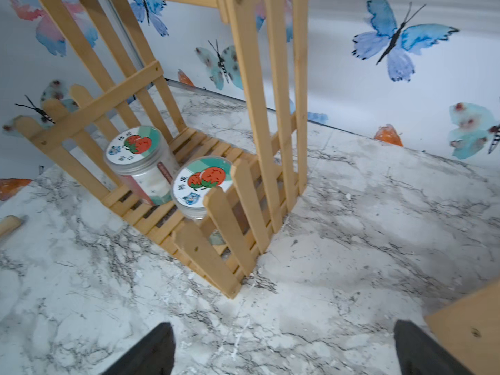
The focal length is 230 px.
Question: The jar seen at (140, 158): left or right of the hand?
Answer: left

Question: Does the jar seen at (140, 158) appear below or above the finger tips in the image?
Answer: above

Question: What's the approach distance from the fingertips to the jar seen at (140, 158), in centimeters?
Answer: 24.3 centimeters

